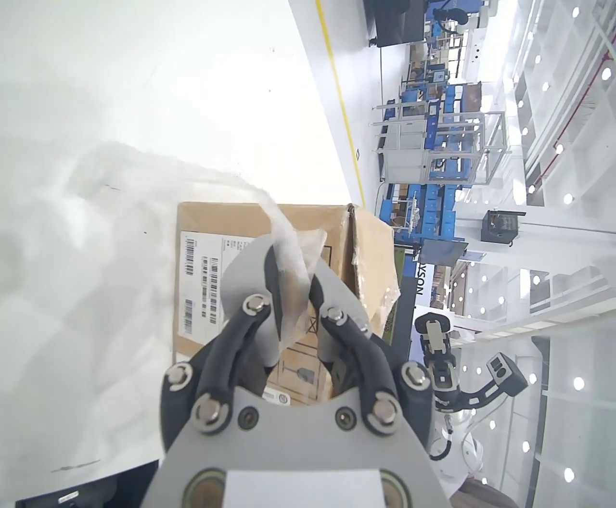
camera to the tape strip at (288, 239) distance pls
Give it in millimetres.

The depth is 117 mm.

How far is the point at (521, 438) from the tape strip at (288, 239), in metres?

I'd say 7.355 m.

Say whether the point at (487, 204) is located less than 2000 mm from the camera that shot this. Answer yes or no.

No.

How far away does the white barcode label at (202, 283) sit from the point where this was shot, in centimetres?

20.3 cm, roughly.

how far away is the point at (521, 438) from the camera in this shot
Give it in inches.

Approximately 168.9 in.

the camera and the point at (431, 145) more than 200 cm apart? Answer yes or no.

Yes.

